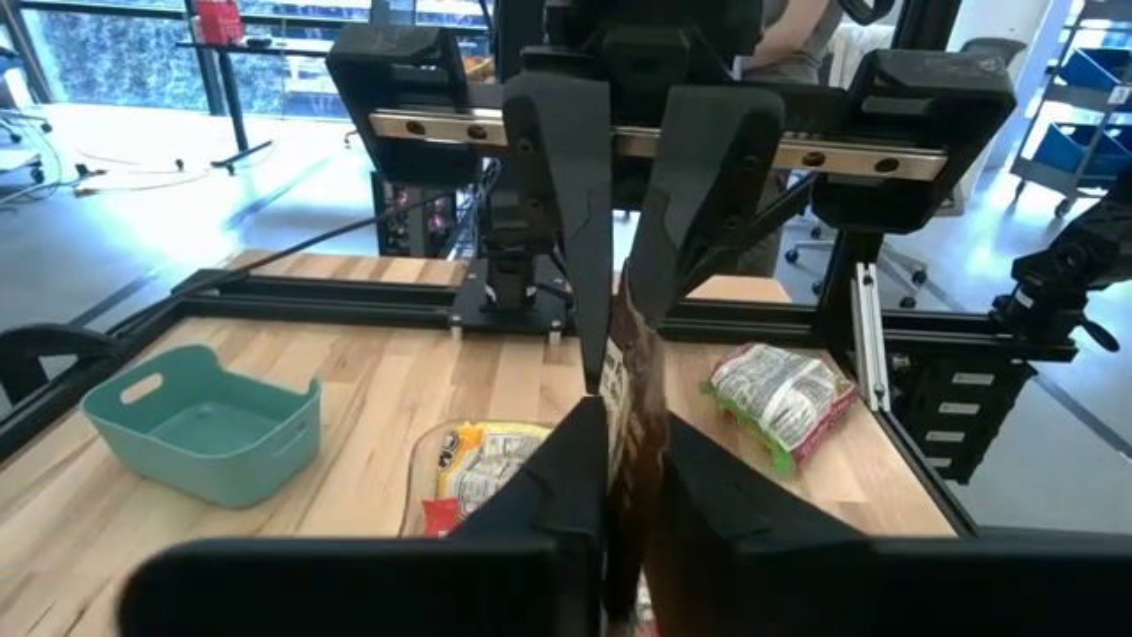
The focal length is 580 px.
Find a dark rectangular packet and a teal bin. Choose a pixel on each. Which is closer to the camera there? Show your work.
Dark rectangular packet: at (634, 404), depth ~ 8.4 cm
Teal bin: at (218, 436), depth ~ 47.1 cm
Compare the depths: 8.4 < 47.1
Closer to the camera: dark rectangular packet
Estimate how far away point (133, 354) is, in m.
0.552
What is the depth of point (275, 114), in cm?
452.4
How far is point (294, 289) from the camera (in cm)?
67.6
